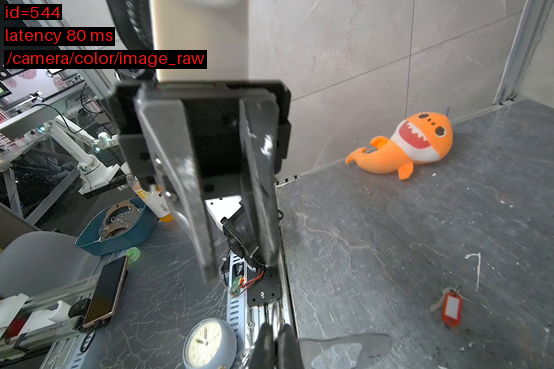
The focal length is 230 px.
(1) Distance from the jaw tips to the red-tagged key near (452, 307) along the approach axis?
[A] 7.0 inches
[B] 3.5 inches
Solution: [A] 7.0 inches
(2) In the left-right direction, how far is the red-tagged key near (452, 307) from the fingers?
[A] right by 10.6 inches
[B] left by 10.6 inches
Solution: [A] right by 10.6 inches
